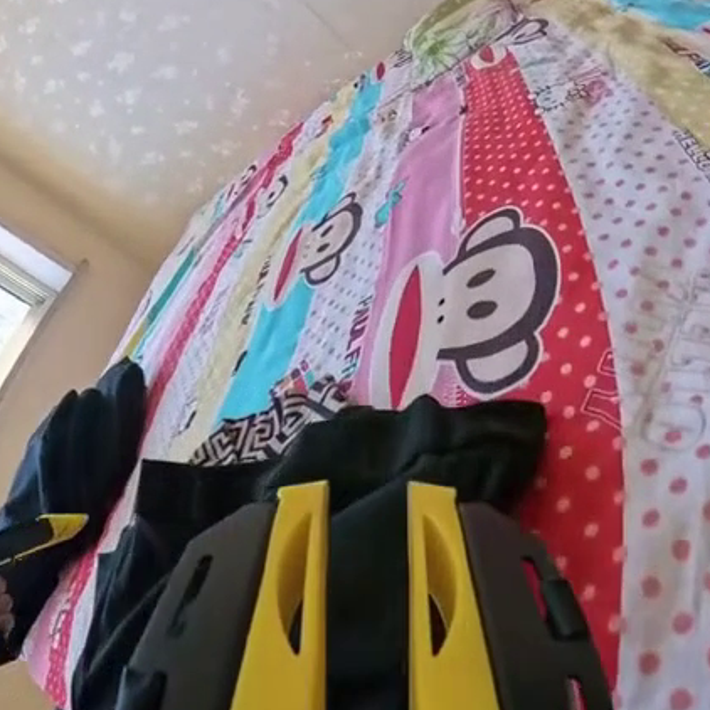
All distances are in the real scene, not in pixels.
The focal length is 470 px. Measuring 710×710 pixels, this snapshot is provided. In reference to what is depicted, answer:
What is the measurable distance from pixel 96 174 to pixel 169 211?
367 mm

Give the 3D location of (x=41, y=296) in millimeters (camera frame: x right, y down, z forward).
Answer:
(-1419, -353, 1936)

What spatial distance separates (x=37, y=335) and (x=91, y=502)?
4.558ft

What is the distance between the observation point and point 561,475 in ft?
0.722

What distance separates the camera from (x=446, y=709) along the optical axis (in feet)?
0.180

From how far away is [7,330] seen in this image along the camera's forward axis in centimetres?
183.1

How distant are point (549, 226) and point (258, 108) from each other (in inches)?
59.10

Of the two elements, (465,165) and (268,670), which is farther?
(465,165)

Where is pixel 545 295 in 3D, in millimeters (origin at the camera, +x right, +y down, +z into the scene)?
(132, -47, 322)

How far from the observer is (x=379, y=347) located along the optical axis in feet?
1.392

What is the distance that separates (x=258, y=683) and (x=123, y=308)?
7.118 ft

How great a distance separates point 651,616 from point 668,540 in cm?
3.4

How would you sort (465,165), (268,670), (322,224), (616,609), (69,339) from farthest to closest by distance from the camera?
(69,339), (322,224), (465,165), (616,609), (268,670)

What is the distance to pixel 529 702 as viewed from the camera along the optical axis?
5.4 cm

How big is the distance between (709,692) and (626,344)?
189 mm

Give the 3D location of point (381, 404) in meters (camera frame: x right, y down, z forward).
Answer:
(0.020, 0.038, 0.368)

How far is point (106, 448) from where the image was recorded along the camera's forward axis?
696 mm

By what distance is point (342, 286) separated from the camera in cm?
57.3

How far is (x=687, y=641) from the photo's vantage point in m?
0.130

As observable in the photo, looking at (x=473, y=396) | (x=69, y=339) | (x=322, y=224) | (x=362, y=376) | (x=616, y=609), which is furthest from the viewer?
(x=69, y=339)

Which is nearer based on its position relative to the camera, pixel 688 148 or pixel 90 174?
pixel 688 148

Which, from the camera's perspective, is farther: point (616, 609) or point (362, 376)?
point (362, 376)

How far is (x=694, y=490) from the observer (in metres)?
0.172
